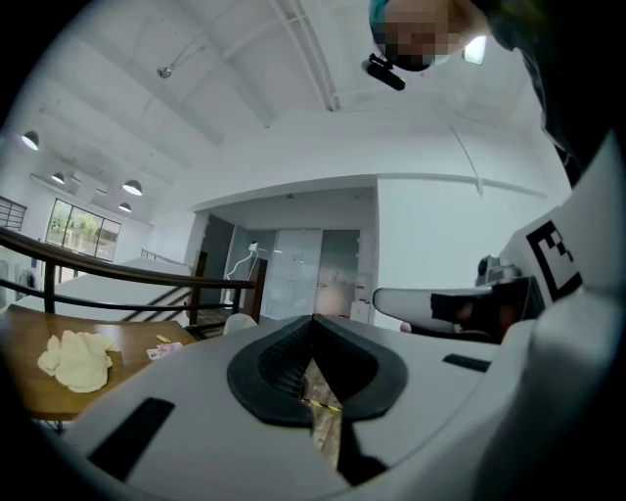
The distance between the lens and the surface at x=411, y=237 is 107 centimetres.
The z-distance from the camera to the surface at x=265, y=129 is 208 centimetres.
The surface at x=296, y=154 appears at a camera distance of 166 centimetres.
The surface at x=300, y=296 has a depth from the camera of 336 centimetres.
